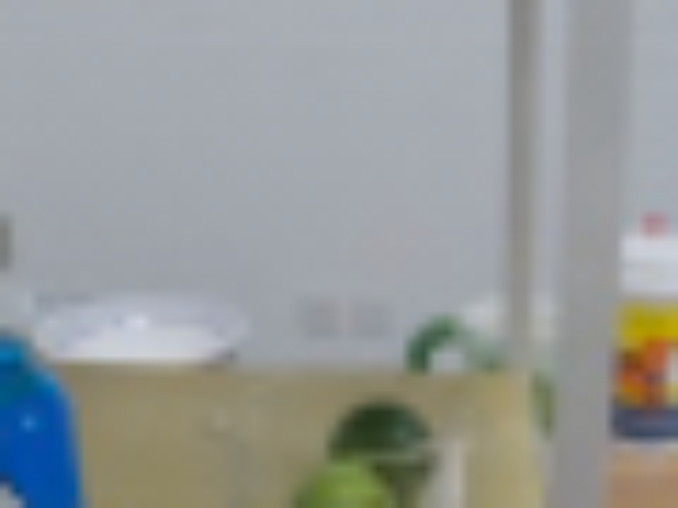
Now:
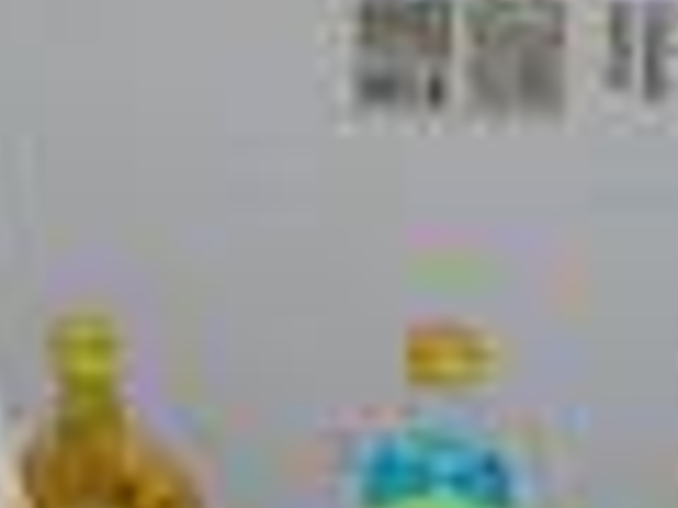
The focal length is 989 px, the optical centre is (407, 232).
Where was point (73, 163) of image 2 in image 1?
[53, 46]
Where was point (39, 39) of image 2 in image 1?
out of view
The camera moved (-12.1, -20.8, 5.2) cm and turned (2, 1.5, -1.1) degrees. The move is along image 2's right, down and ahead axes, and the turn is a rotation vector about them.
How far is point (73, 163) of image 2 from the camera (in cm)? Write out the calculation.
Same point in image 1: (53, 46)
Lens distortion: too large to triangulate
Depth ≈ 195.3 cm
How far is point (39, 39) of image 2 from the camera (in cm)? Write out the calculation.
Same point in image 1: out of view, so can't triangulate
Depth ≈ 190.6 cm
